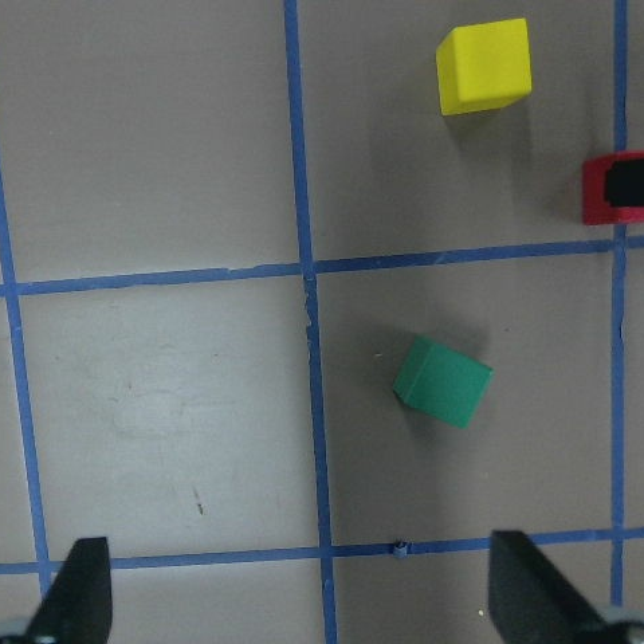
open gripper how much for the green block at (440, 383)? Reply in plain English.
The green block at (440, 383) is roughly 59 mm across.
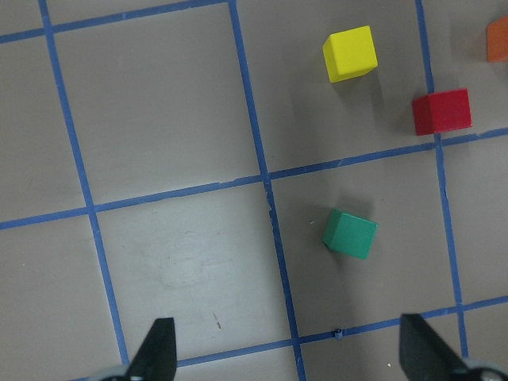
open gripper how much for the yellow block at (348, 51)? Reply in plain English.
The yellow block at (348, 51) is roughly 60 mm across.
